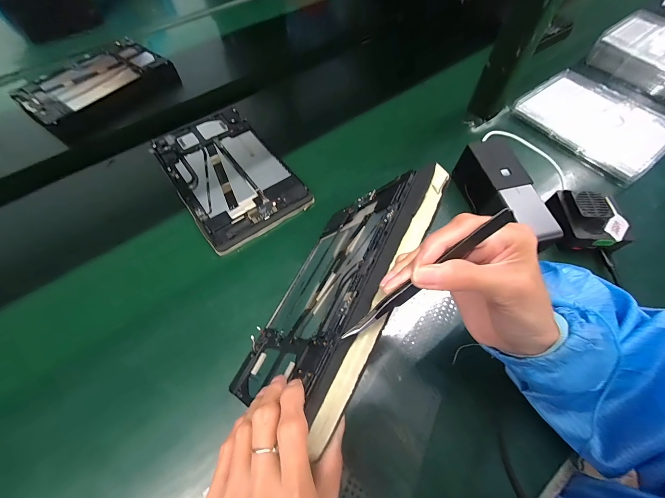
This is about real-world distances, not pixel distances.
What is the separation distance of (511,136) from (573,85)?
23.4 cm

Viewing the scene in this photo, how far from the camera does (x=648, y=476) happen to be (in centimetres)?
21.2

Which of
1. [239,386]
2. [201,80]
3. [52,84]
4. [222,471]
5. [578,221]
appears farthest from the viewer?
[201,80]

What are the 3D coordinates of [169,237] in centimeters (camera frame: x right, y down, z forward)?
(-30.2, -2.2, 52.9)

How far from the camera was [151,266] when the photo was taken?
1.645ft

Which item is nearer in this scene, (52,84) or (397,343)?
(397,343)

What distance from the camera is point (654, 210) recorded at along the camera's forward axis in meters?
0.397

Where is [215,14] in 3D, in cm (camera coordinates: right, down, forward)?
(-29.5, -59.3, 72.3)

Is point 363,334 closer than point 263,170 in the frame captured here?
Yes

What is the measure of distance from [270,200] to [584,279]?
35.1 cm

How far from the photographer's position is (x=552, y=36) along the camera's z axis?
2.014 ft

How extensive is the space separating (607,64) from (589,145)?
152 millimetres

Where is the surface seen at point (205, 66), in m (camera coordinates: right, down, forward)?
(-0.349, -0.503, 0.786)

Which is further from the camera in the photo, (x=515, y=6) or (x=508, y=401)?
(x=515, y=6)

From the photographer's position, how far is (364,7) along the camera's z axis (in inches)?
28.04

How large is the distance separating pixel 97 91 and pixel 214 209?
368 millimetres

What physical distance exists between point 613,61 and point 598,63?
0.085ft

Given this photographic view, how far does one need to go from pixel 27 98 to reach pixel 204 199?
0.402 meters

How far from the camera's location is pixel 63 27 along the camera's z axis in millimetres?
651

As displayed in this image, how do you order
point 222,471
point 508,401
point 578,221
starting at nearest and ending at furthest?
point 222,471, point 508,401, point 578,221

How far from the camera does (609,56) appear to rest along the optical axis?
21.10 inches

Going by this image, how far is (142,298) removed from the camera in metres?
0.479

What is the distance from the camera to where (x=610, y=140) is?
1.676 ft
